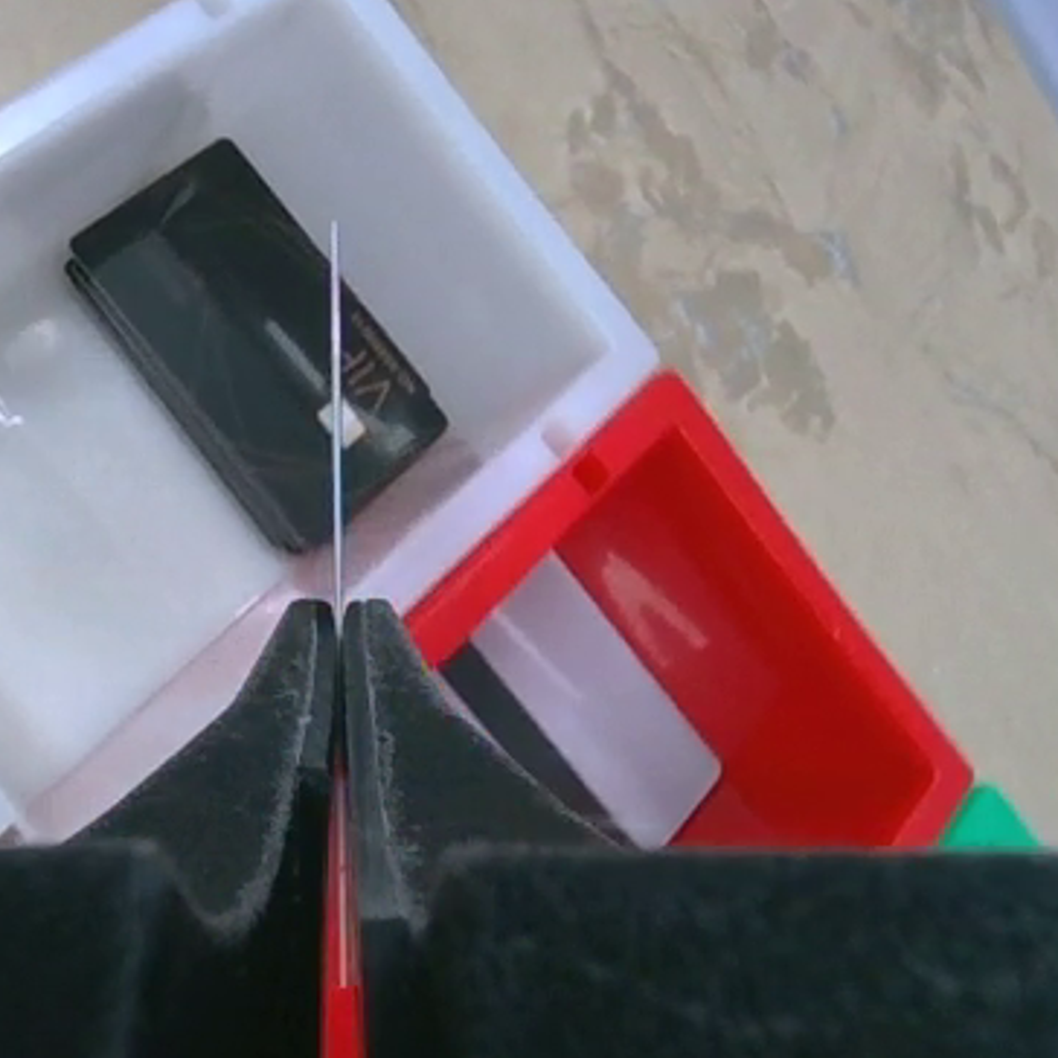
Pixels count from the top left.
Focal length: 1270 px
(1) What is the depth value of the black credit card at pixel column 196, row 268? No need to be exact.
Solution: 12 inches from the camera.
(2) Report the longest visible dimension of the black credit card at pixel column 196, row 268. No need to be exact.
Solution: 4 inches end to end.
